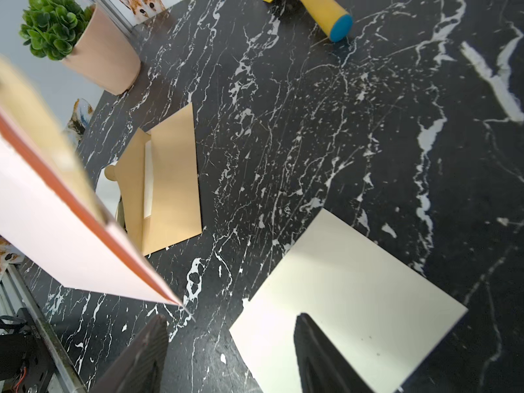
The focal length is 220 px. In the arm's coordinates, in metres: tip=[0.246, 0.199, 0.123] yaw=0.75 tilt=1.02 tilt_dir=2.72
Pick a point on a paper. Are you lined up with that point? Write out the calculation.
Paper: pixel (383, 314)
Going straight down, the gripper lands at: (304, 318)
Error right in the image ≈ 0.056 m
Error up in the image ≈ 0.003 m
Image right, in the arm's axes = (cos(yaw), sin(yaw)) = (cos(0.75), sin(0.75)) = (0.732, 0.682)
Image up, in the arm's axes = (-sin(yaw), cos(yaw)) = (-0.682, 0.732)
Move = error right * image right + error up * image up = 0.056 * (0.732, 0.682) + 0.003 * (-0.682, 0.732) = (0.039, 0.040) m
Goal = tip + move = (0.246, 0.199) + (0.039, 0.040) = (0.285, 0.239) m
Distance to move = sqrt(0.039^2 + 0.040^2) = 0.056 m
Lined up (within 0.02 m)? 0.056 >= 0.02, so no
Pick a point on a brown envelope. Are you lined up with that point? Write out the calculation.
Brown envelope: pixel (171, 224)
Going straight down, the gripper lands at: (304, 318)
Error right in the image ≈ -0.163 m
Error up in the image ≈ 0.102 m
Image right, in the arm's axes = (cos(yaw), sin(yaw)) = (cos(0.75), sin(0.75)) = (0.732, 0.682)
Image up, in the arm's axes = (-sin(yaw), cos(yaw)) = (-0.682, 0.732)
Move = error right * image right + error up * image up = -0.163 * (0.732, 0.682) + 0.102 * (-0.682, 0.732) = (-0.189, -0.037) m
Goal = tip + move = (0.246, 0.199) + (-0.189, -0.037) = (0.057, 0.162) m
Distance to move = sqrt((-0.189)^2 + (-0.037)^2) = 0.193 m
Lined up (within 0.02 m)? 0.193 >= 0.02, so no
